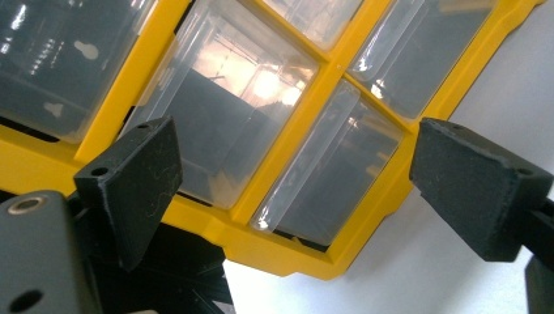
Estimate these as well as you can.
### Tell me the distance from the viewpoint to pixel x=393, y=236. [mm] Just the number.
220

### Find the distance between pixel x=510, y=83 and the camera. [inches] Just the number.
7.9

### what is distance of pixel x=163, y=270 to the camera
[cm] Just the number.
115.8

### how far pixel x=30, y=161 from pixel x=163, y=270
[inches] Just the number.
46.4

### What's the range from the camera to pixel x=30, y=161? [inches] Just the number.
5.2

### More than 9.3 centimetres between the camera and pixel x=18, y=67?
yes

